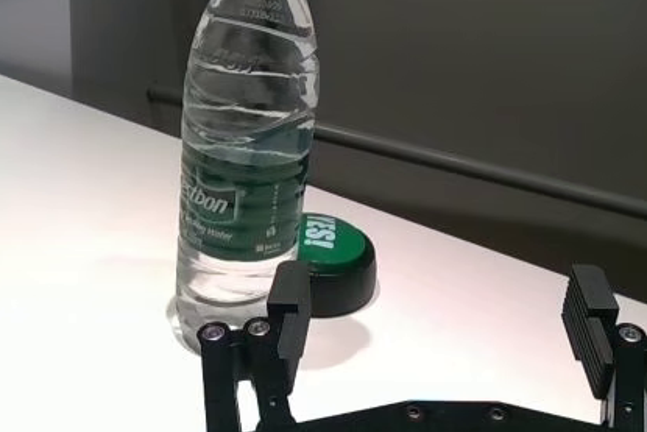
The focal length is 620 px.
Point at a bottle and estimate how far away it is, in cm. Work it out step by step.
Pixel: (240, 136)
Edge pixels: (181, 121), (312, 138)
Apparent span = √((312 - 181)² + (138 - 121)²) = 132 px
Real span ≈ 6.1 cm
Distance from the camera = focal length × real span / apparent span = 620 × 6.1 / 132 = 28.7 cm
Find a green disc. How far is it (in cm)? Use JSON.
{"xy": [340, 248], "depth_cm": 39.2}
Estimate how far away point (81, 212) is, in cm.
43.5
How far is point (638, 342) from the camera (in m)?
0.146
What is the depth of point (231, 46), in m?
0.263
